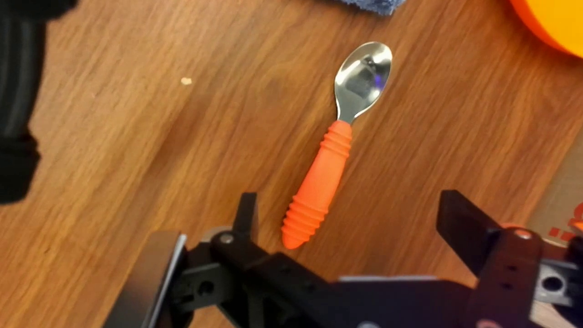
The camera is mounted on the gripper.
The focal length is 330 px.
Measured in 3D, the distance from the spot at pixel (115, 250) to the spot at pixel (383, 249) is 17 cm.
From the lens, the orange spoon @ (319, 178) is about 20 cm away.
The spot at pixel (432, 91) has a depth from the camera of 22 cm.
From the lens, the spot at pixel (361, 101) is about 20 cm away.
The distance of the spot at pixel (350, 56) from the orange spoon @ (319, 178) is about 7 cm.
